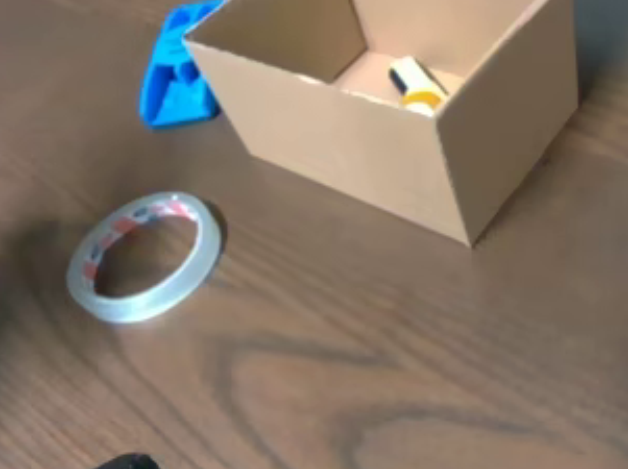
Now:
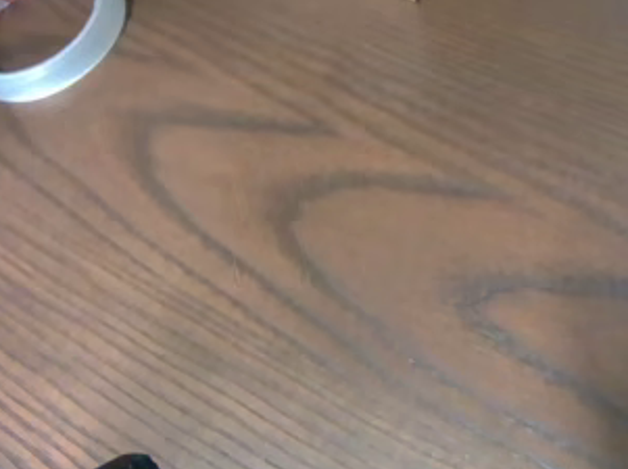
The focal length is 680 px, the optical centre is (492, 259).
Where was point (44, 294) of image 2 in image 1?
out of view
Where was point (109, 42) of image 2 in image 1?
[203, 273]
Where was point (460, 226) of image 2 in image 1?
[508, 460]
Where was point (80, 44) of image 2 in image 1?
[181, 275]
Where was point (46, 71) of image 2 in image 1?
[149, 298]
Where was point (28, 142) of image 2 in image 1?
[125, 361]
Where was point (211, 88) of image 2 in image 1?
[290, 318]
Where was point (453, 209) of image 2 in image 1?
[502, 443]
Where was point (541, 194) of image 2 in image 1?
[583, 432]
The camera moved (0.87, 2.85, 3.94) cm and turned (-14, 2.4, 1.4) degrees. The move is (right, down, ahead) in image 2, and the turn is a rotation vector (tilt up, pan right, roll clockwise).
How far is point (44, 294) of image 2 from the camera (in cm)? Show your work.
Match in image 1: out of view, so can't triangulate
Estimated depth ≈ 30.3 cm
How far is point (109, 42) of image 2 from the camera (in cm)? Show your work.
Match in image 1: (203, 273)
Lens distortion: small
Without the rotation = (203, 273) rotated by (14, -2.4, -1.4) degrees = (159, 111)
Shift in y = 111 - 42 = 69 px
Pixels from centre = 111 - 259 = -148 px
Depth = (focal length * move down - pixels from centre * move ahead) / shift = (680 * 2.85 - (-148) * 3.94) / 69 = (1938 - (-583.12)) / 69 = 2521.12 / 69 = 36.5 cm
